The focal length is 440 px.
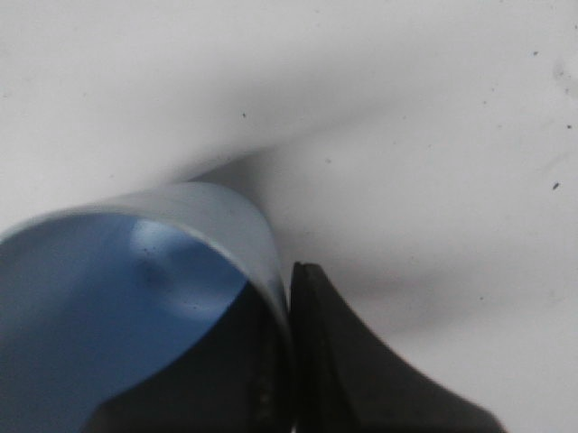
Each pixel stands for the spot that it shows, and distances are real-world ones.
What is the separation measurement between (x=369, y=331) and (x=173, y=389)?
0.04 meters

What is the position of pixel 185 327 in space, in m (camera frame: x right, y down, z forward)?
(-0.040, 0.050, 0.170)

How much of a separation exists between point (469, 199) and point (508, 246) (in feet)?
0.08

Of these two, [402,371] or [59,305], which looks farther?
[59,305]

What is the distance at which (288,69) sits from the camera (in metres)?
0.16

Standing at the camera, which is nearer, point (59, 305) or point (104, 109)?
point (59, 305)

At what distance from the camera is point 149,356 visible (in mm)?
150

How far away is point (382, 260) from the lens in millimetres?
174

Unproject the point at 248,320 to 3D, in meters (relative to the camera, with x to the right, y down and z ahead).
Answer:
(-0.008, 0.026, 0.092)

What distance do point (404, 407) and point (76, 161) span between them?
150mm

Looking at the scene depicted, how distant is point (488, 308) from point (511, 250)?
25mm

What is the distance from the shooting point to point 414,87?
165 millimetres

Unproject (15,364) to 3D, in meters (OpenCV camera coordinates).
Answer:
(-0.072, 0.044, 0.117)

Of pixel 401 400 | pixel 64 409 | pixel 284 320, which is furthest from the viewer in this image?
pixel 64 409

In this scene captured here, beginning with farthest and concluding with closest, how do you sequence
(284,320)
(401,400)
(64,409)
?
(64,409) > (284,320) > (401,400)

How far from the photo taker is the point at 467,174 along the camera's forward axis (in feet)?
0.56

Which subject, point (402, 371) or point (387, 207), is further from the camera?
point (387, 207)

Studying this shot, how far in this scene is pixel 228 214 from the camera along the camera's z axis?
0.15 m

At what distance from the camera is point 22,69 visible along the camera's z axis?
16.3cm

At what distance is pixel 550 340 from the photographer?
0.586 ft

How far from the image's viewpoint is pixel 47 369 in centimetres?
12.4

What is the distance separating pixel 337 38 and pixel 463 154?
6.4 cm

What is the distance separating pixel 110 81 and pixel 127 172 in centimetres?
3.4
